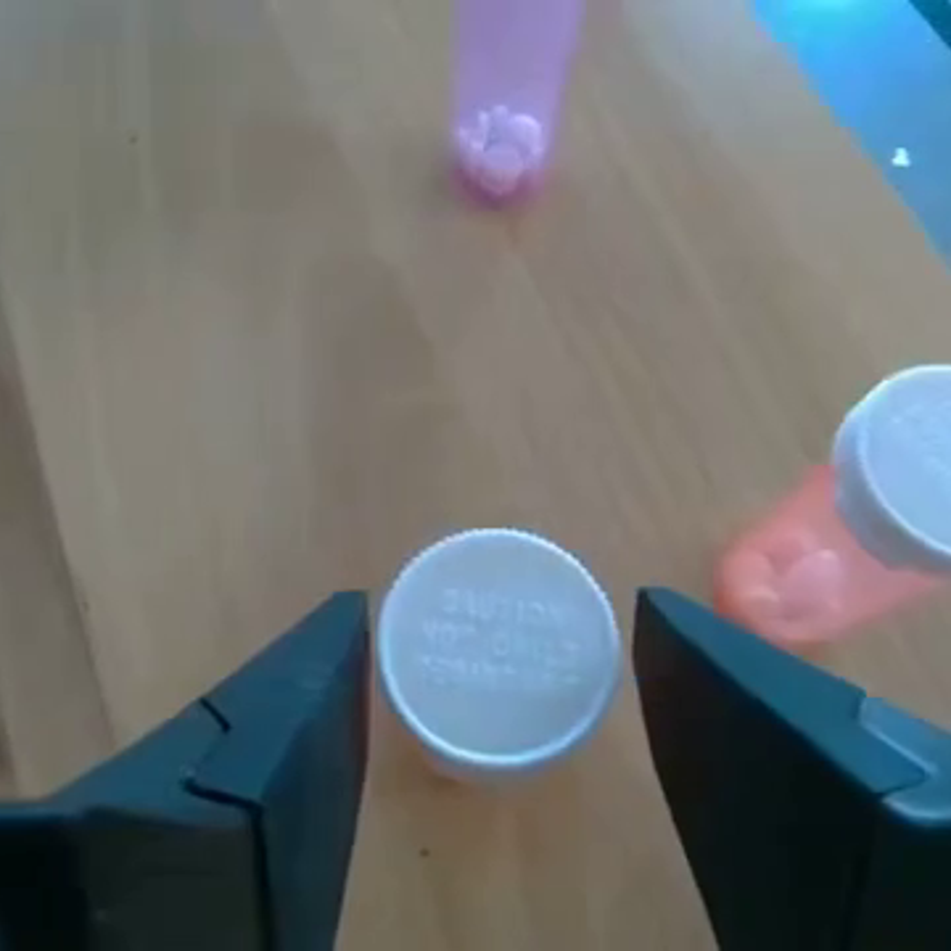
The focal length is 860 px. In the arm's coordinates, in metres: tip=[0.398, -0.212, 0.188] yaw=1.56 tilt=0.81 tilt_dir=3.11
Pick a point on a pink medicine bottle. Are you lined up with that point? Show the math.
Pink medicine bottle: at (936, 503)
Going straight down, the gripper lands at: (517, 621)
Offset right in the image ≈ 0.048 m
Offset up in the image ≈ 0.010 m
Image right, in the arm's axes = (cos(yaw), sin(yaw)) = (cos(1.56), sin(1.56)) = (0.011, 1.000)
Image up, in the arm's axes = (-sin(yaw), cos(yaw)) = (-1.000, 0.011)
Move = offset right * image right + offset up * image up = 0.048 * (0.011, 1.000) + 0.010 * (-1.000, 0.011) = (-0.009, 0.048) m
Target = tip + move = (0.398, -0.212) + (-0.009, 0.048) = (0.389, -0.164) m
Length of the move = sqrt((-0.009)^2 + 0.048^2) = 0.049 m
Lined up (within 0.02 m)? 0.049 >= 0.02, so no
